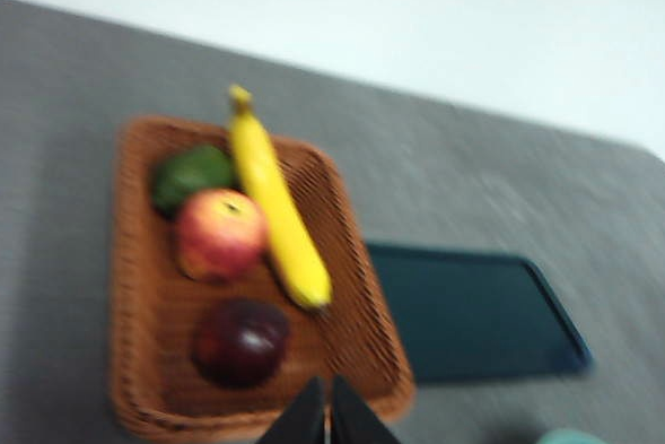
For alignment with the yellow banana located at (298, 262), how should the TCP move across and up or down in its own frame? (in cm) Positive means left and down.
[2.5, 6.9]
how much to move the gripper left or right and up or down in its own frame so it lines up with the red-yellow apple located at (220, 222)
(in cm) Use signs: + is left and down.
[7.9, 2.7]
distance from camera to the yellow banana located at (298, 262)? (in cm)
41.2
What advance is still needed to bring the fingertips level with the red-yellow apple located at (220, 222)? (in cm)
25.5
